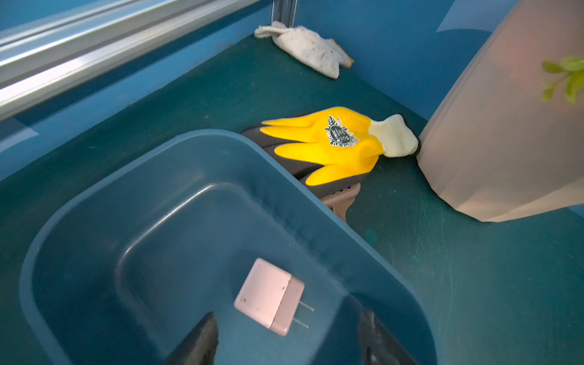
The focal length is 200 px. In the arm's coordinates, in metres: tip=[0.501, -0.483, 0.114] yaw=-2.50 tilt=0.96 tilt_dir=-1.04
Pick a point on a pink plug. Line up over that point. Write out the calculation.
Pink plug: pixel (269, 297)
Going straight down, the gripper lands at: (274, 310)
Offset right in the picture: about -0.005 m
Offset up in the picture: about 0.009 m
Picture right, in the arm's axes = (cos(yaw), sin(yaw)) = (cos(-2.50), sin(-2.50)) = (-0.801, -0.598)
Picture up, in the arm's axes = (-sin(yaw), cos(yaw)) = (0.598, -0.801)
Move = offset right * picture right + offset up * picture up = -0.005 * (-0.801, -0.598) + 0.009 * (0.598, -0.801) = (0.009, -0.004) m
Goal = tip + move = (0.501, -0.483) + (0.009, -0.004) = (0.510, -0.487) m
Distance to move = sqrt(0.009^2 + (-0.004)^2) = 0.010 m
Lined up before the move (within 0.02 m)? 0.010 < 0.02, so yes
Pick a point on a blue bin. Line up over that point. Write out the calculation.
Blue bin: pixel (94, 196)
Going straight down, the gripper lands at: (274, 310)
Offset right in the picture: about -0.124 m
Offset up in the picture: about 0.061 m
Picture right, in the arm's axes = (cos(yaw), sin(yaw)) = (cos(-2.50), sin(-2.50)) = (-0.801, -0.598)
Picture up, in the arm's axes = (-sin(yaw), cos(yaw)) = (0.598, -0.801)
Move = offset right * picture right + offset up * picture up = -0.124 * (-0.801, -0.598) + 0.061 * (0.598, -0.801) = (0.136, 0.025) m
Goal = tip + move = (0.501, -0.483) + (0.136, 0.025) = (0.637, -0.458) m
Distance to move = sqrt(0.136^2 + 0.025^2) = 0.138 m
Lined up before the move (within 0.02 m)? 0.138 >= 0.02, so no
